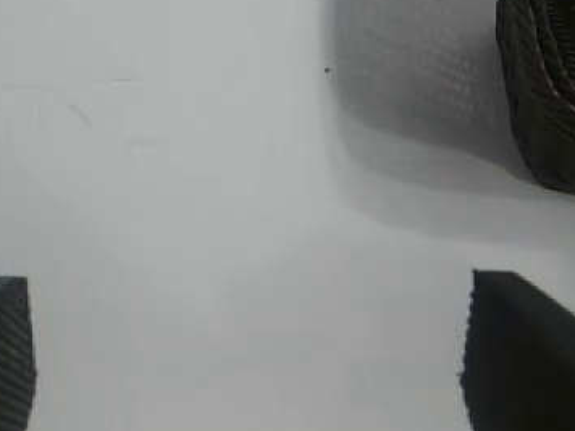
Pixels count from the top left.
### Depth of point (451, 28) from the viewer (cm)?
49.6cm

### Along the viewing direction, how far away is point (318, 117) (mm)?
450mm

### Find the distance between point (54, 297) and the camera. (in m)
0.375m

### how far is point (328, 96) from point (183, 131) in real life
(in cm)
8.4cm

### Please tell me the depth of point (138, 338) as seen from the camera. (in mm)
370mm

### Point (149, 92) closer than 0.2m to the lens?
no

